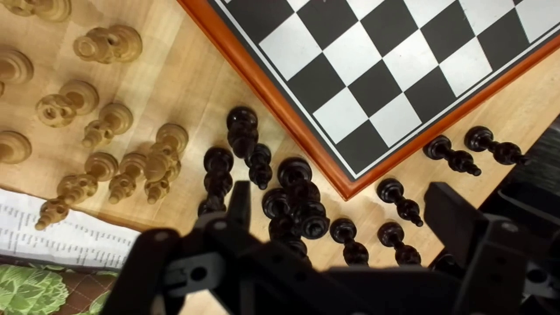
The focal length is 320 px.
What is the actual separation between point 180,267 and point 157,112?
0.227 m

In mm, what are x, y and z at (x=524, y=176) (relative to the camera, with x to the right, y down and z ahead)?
(1224, 93, 1611)

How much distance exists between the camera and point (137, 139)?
1.017 ft

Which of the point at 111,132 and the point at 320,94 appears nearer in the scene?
the point at 111,132

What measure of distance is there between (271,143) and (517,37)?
0.249 meters

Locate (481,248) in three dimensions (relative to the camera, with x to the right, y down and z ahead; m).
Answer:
(0.059, 0.027, 0.094)

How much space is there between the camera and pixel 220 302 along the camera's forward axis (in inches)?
4.32

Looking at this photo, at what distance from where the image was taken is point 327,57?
0.284 m

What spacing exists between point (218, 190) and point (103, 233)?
6.79 inches

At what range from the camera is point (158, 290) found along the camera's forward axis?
0.276 feet

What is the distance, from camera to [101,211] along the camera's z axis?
13.17 inches

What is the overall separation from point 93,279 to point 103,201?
8.6 cm

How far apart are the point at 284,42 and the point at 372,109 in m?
0.105

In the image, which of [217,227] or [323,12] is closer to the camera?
[217,227]

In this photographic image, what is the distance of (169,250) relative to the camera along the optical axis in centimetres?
9.9

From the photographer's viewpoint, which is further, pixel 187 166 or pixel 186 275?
pixel 187 166

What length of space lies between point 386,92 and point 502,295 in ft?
0.822

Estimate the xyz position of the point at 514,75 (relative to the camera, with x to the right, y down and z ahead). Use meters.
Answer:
(0.231, -0.081, 0.317)

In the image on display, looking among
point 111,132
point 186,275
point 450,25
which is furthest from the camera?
point 450,25

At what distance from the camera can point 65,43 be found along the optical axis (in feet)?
0.890

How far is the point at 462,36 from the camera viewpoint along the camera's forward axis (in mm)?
291

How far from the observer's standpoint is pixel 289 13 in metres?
0.266

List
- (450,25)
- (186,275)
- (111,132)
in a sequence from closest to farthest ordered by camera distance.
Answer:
(186,275)
(111,132)
(450,25)
